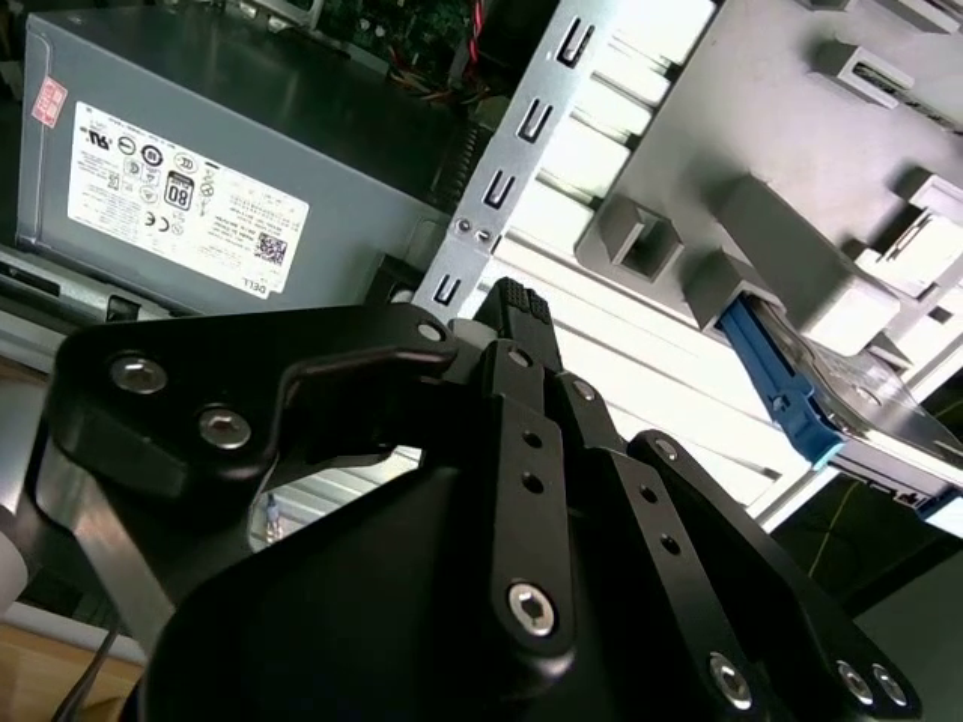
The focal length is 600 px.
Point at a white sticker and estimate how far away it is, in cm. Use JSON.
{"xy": [152, 194], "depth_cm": 20.1}
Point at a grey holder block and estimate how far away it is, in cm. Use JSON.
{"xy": [724, 277], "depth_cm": 34.4}
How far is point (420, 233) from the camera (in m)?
0.203
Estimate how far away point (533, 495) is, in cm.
8.2
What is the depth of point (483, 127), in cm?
31.7
